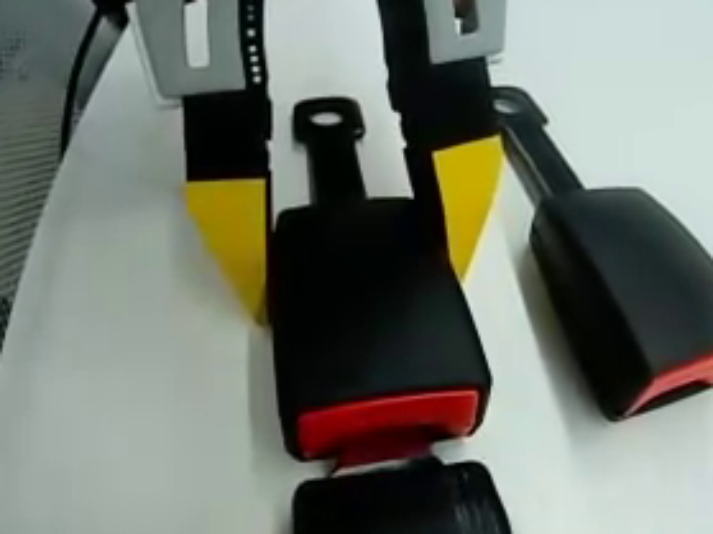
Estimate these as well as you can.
**Can you tell how far the spot at (x=238, y=461) is from the camera?**
13.8 centimetres

**Can you tell how far the spot at (x=535, y=203) is from the camera?**
19.5 centimetres

**Can you tell how far the spot at (x=259, y=274) is from the camera?**
15.0 centimetres

